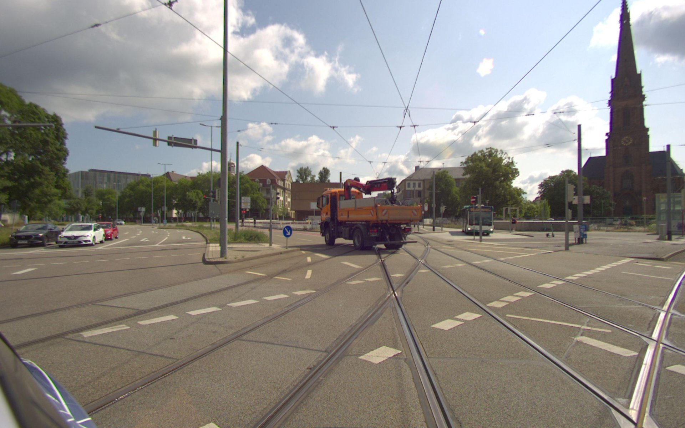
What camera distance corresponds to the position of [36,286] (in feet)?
26.8

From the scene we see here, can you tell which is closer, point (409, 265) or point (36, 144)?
point (409, 265)

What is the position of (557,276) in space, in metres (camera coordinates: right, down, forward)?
(6.04, 1.69, 9.76)

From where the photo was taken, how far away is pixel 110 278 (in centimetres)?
942

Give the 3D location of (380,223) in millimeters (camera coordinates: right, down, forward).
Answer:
(1990, 463, 16390)

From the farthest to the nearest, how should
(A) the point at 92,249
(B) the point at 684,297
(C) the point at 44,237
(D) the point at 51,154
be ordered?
(D) the point at 51,154 → (C) the point at 44,237 → (A) the point at 92,249 → (B) the point at 684,297

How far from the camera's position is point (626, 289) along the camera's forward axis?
25.4 ft

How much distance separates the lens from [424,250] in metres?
18.5

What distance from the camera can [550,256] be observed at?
15.4 m

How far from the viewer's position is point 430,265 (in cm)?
1180

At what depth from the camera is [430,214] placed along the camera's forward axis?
16.4 meters

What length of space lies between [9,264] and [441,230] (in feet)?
134

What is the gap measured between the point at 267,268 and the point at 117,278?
3.94 m

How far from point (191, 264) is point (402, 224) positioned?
9407 millimetres

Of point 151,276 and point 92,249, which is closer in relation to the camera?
point 151,276

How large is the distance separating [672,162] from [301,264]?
104ft

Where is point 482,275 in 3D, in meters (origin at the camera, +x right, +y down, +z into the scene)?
(3.92, 1.65, 9.61)

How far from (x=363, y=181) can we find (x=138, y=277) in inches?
503

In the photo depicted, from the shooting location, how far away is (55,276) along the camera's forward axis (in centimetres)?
1001

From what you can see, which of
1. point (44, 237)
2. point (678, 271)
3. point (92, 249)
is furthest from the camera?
point (44, 237)

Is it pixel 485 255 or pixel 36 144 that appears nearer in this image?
pixel 485 255

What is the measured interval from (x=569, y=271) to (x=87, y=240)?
2518 cm

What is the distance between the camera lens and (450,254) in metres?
15.8
